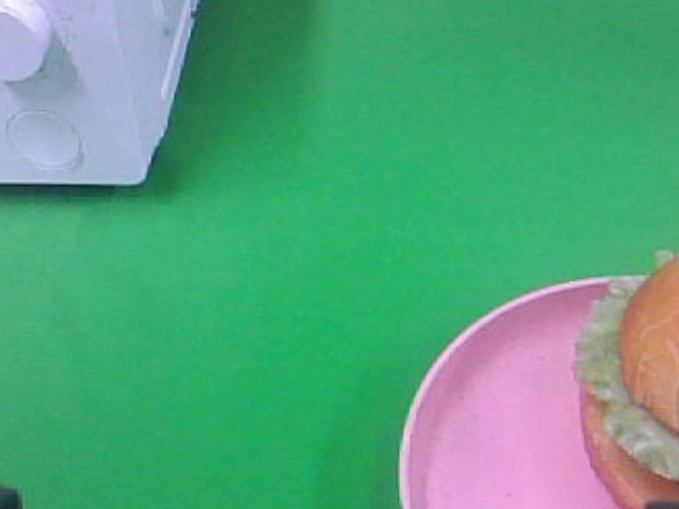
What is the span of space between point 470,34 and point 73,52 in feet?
0.819

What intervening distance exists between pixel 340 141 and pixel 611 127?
0.469 ft

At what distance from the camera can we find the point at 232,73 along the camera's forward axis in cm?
60.5

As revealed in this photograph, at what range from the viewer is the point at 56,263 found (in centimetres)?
49.9

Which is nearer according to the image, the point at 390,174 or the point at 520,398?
the point at 520,398

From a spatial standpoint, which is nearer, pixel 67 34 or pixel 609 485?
pixel 609 485

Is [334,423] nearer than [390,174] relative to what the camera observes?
Yes

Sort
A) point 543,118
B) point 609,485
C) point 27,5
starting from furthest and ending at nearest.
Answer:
point 543,118
point 27,5
point 609,485

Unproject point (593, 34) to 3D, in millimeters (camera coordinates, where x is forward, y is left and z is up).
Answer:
(610, -147, 128)

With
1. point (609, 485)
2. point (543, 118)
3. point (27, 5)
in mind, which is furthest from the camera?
point (543, 118)

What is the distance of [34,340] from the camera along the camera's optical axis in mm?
465

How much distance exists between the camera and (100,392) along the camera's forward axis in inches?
17.42

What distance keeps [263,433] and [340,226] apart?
0.413ft

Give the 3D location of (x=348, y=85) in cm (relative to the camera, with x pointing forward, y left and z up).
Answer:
(58.9, -0.5, 9.5)

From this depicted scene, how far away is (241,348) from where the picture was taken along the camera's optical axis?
0.455 m

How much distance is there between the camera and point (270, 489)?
15.92 inches

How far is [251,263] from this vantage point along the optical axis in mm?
492

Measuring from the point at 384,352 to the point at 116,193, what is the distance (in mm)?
174

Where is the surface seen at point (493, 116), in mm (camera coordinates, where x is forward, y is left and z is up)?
(562, -83, 74)

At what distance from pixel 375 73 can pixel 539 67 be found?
3.63 inches

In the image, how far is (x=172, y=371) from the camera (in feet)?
1.472

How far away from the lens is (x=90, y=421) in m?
0.432

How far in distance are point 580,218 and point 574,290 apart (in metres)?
0.082
